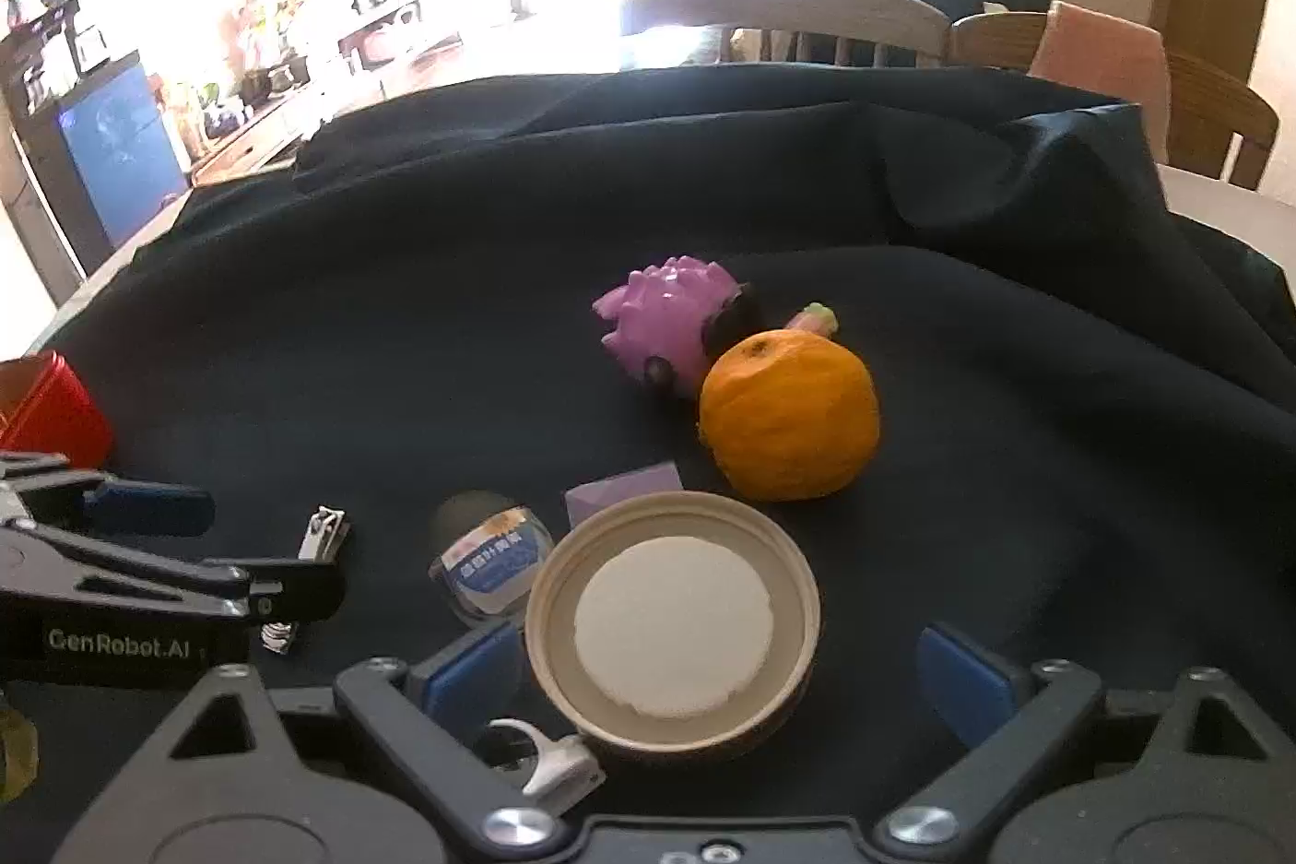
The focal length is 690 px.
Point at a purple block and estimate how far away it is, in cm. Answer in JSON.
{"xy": [622, 495], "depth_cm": 21.2}
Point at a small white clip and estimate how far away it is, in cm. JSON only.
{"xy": [553, 763], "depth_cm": 15.0}
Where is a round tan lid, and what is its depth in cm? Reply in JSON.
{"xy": [673, 624], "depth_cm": 17.6}
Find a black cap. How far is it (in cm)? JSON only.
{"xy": [469, 512], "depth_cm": 21.2}
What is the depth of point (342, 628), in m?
0.20
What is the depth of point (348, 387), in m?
0.27
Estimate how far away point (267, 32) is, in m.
2.10
